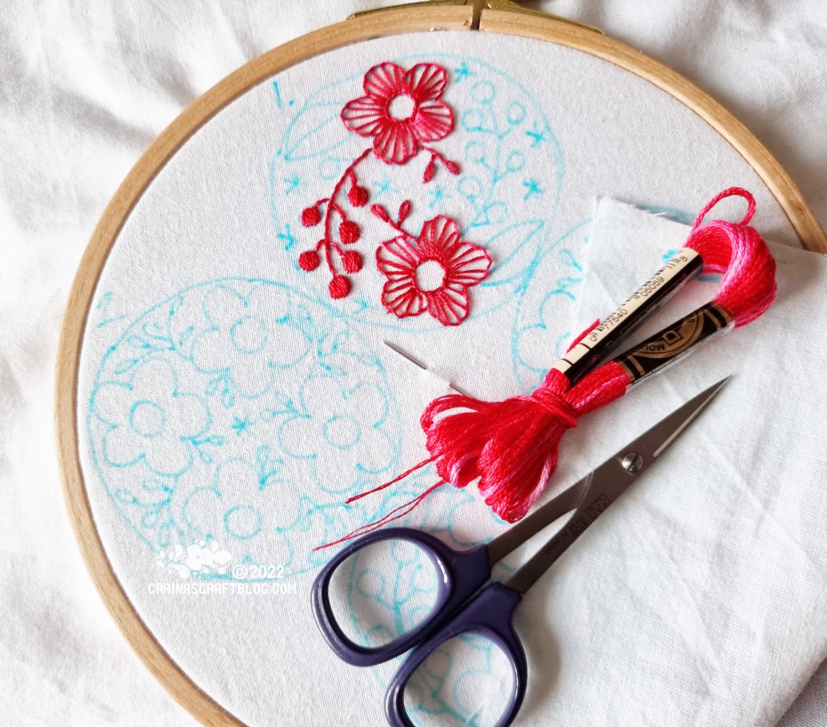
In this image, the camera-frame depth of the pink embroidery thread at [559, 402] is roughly 30.1 centimeters.
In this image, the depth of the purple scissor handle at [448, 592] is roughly 29.8 centimeters.
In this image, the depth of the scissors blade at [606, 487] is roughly 30.5 centimeters.
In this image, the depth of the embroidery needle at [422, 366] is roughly 31.9 centimeters.
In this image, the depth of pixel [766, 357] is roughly 30.9 centimeters.
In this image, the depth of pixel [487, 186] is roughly 32.7 centimeters.
